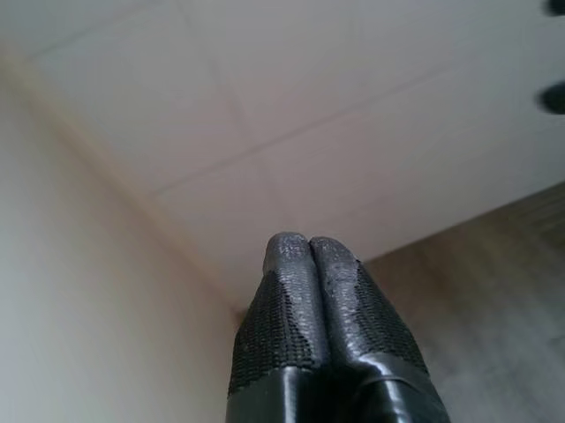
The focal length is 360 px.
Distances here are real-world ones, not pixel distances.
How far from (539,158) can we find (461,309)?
1.243ft

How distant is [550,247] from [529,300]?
0.457 feet

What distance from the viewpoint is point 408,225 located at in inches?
32.97

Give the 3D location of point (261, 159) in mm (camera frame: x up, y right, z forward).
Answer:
(84, -40, 581)

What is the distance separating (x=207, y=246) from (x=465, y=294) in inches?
22.52

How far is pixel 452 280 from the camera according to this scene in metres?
0.816

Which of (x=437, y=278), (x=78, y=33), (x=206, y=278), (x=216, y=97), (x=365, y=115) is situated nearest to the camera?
(x=78, y=33)

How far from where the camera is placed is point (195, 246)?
2.279 feet

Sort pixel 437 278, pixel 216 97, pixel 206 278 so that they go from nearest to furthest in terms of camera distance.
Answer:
pixel 216 97
pixel 206 278
pixel 437 278

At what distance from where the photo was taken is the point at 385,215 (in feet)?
2.572

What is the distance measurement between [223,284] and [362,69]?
1.720 ft

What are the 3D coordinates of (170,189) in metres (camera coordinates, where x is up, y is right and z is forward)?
(0.036, -0.189, 0.587)

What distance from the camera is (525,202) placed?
874 mm

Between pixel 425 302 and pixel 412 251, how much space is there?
0.132m

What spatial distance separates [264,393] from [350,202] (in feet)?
2.257

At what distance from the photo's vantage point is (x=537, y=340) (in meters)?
0.724

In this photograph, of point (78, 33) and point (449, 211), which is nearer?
point (78, 33)

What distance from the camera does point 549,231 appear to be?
0.817 metres

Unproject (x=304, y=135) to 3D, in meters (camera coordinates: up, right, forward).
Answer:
(0.121, 0.028, 0.569)

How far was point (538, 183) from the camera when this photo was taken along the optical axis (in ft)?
2.830

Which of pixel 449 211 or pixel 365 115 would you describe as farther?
pixel 449 211

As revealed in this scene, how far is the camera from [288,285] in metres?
0.064
